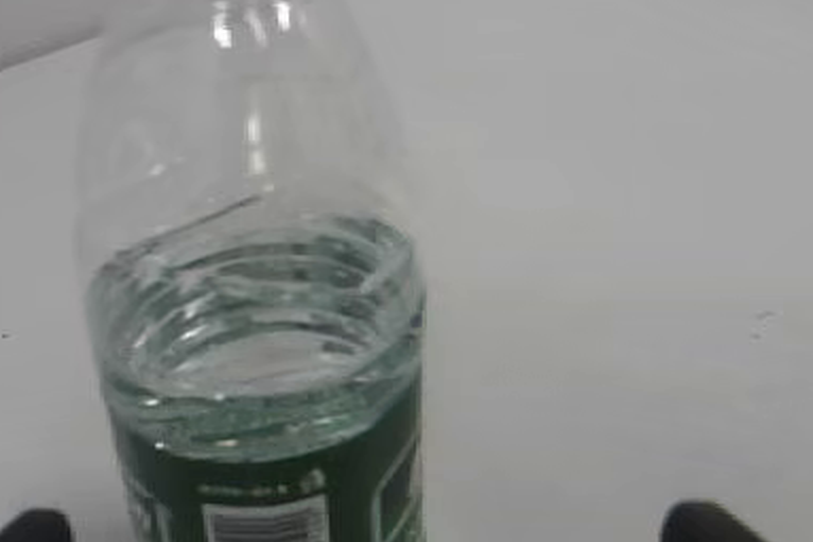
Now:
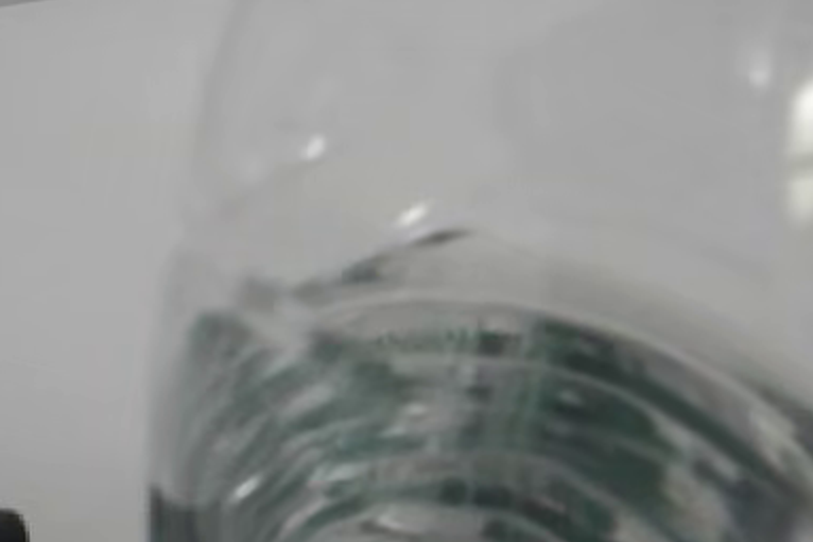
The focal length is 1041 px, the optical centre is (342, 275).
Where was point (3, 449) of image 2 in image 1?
[86, 362]
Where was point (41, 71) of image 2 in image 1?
[95, 102]
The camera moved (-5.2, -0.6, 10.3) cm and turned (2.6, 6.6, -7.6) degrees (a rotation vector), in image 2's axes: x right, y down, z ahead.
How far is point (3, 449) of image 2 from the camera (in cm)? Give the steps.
Match in image 1: (86, 362)
Lens distortion: small
Corrected for the turn = (86, 362) rotated by (-2.6, -6.6, 7.6) degrees = (-60, 369)
Shift in y = 369 - 449 = -80 px
Pixels from centre = 369 - 275 = 94 px
Depth = (focal length * move down - pixels from centre * move ahead) / shift = (1041 * (-0.6) - 94 * 10.3) / (-80) = (-624.6 - 968.2) / (-80) = -1592.8 / (-80) = 19.9 cm
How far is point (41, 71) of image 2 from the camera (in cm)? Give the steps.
Match in image 1: (95, 102)
Lens distortion: small
Corrected for the turn = (95, 102) rotated by (-2.6, -6.6, 7.6) degrees = (-10, 105)
Shift in x = -10 - 41 = -51 px
Pixels from centre = -10 - 342 = -352 px
Depth = (focal length * move right - pixels from centre * move ahead) / shift = (1041 * (-5.2) - (-352) * 10.3) / (-51) = (-5413.2 - (-3625.6)) / (-51) = -1787.6 / (-51) = 35.1 cm
